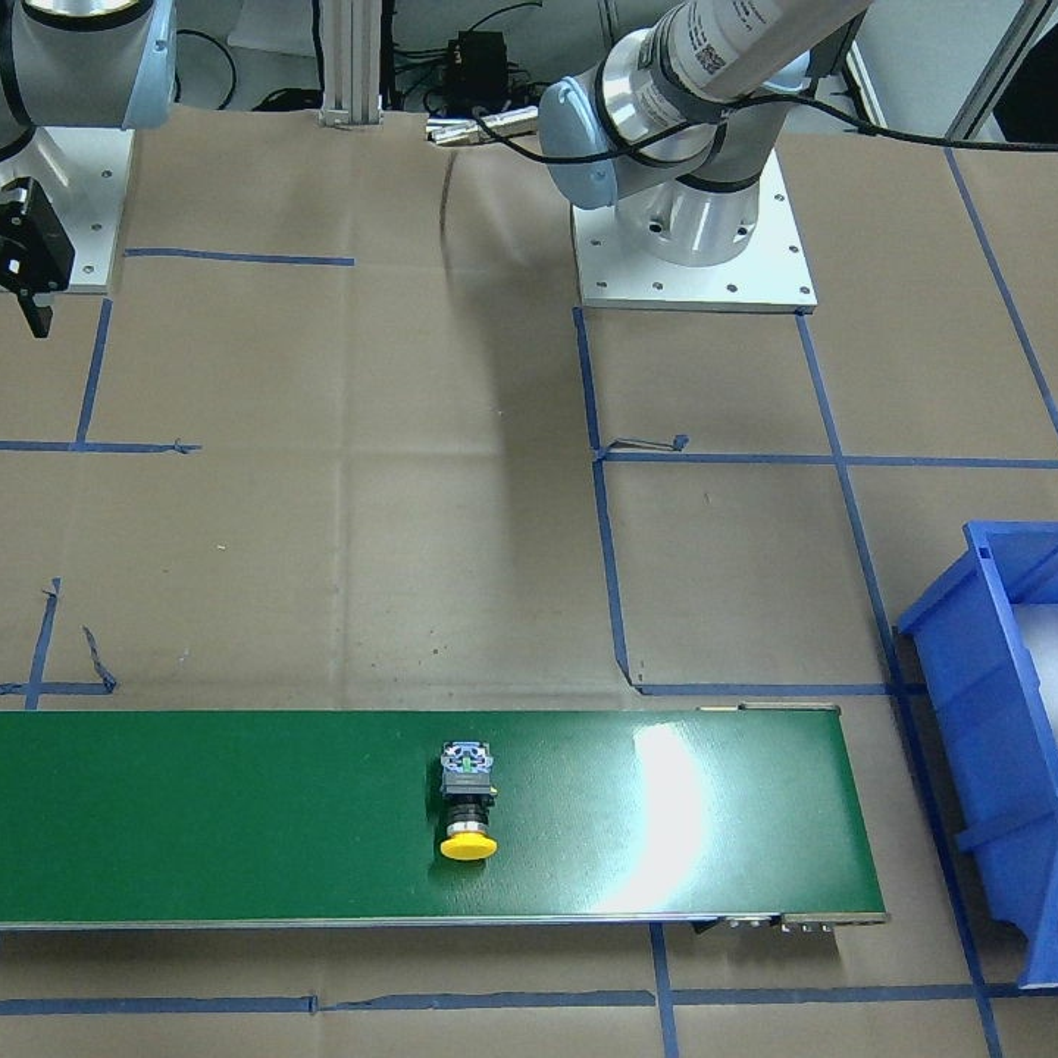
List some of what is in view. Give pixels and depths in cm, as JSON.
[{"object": "aluminium frame post", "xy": [351, 30], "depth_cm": 108.8}]
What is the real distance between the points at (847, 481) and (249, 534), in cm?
57.1
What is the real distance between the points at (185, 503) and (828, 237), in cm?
76.8
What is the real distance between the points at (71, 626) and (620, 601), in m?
0.476
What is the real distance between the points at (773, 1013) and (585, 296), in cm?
69.4
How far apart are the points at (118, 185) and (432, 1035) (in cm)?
90.5
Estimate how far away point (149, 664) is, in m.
0.860
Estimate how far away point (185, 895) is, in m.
0.700
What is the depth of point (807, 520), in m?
0.960
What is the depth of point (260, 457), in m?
0.964
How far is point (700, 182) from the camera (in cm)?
102.8
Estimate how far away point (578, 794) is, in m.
0.752
